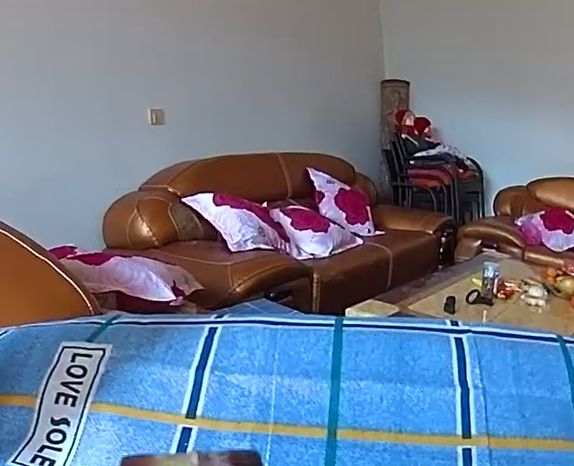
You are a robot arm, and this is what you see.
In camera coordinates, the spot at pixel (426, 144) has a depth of 390.7 centimetres.
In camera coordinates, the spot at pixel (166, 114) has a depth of 271.6 centimetres.
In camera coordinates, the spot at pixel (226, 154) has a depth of 307.7 centimetres.
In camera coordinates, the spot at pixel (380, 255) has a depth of 262.2 centimetres.
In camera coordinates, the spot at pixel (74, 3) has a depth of 223.2 centimetres.
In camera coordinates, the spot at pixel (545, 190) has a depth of 350.3 centimetres.
